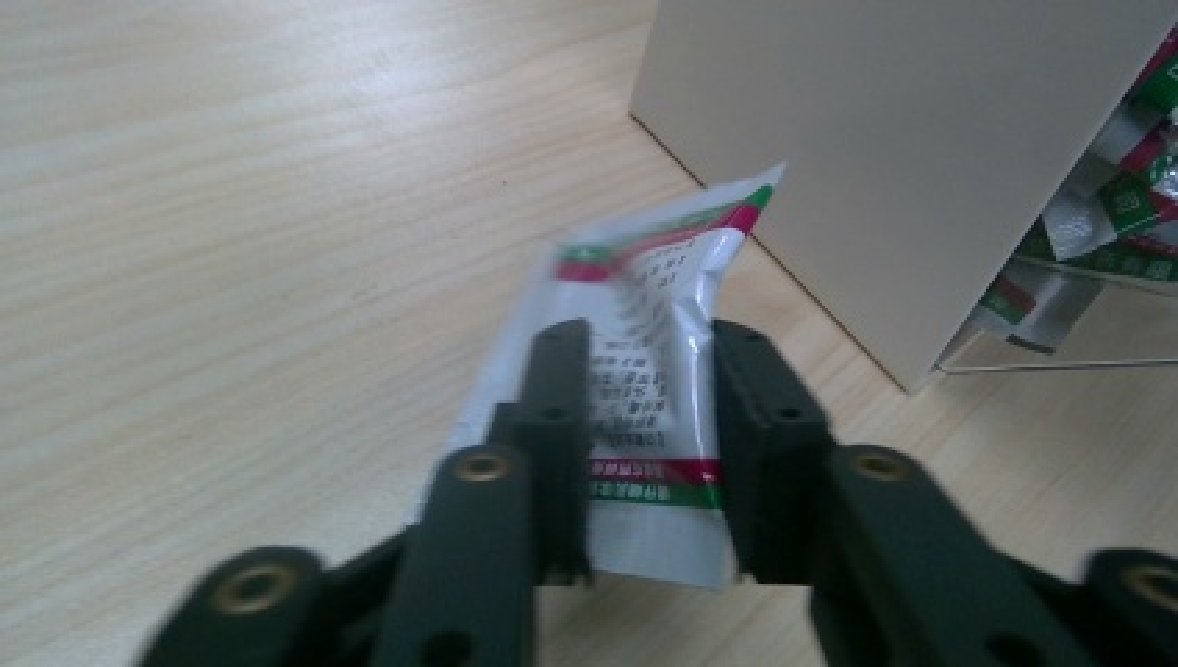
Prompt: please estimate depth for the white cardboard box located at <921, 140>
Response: The distance between the lens and the white cardboard box located at <921, 140> is 130 mm.

